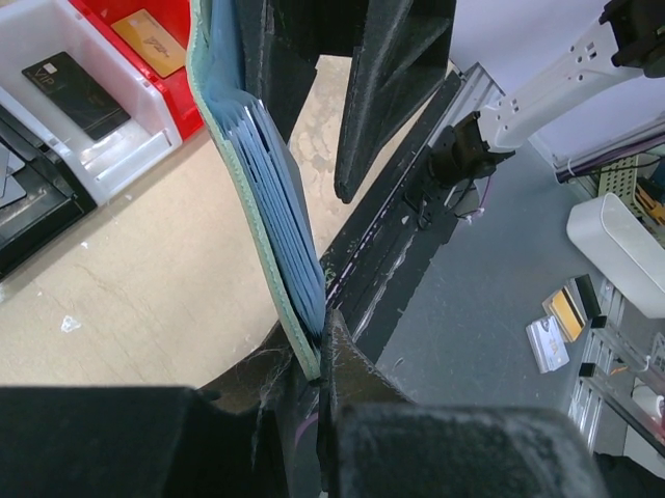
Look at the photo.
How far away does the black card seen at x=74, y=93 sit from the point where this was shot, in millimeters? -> 457
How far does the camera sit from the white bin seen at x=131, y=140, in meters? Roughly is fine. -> 0.47
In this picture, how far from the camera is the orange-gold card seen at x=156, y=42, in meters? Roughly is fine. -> 0.52
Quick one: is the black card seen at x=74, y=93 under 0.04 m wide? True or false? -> False
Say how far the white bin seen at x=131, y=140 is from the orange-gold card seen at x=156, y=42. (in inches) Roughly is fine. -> 6
